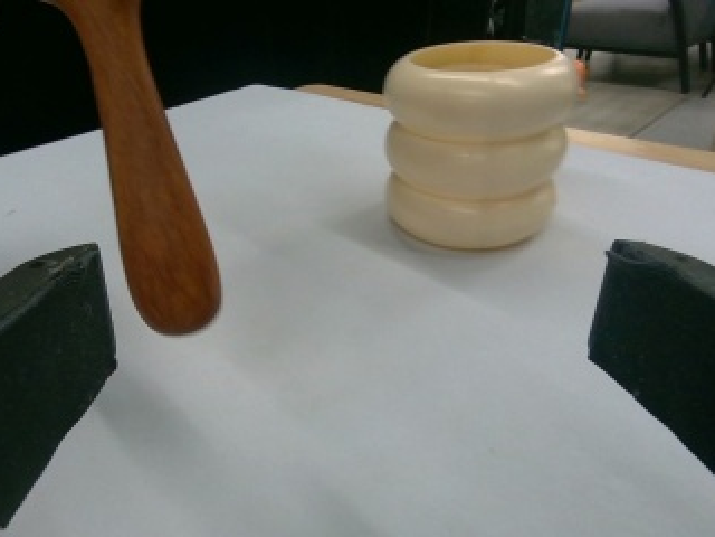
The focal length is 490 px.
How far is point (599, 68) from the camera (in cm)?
334.1
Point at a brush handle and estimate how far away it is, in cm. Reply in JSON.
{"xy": [148, 189], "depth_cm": 14.8}
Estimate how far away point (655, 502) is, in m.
0.156
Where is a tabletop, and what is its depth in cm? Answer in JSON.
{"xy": [380, 392], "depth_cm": 20.4}
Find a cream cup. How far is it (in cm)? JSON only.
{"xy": [479, 133], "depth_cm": 24.3}
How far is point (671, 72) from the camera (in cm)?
306.9
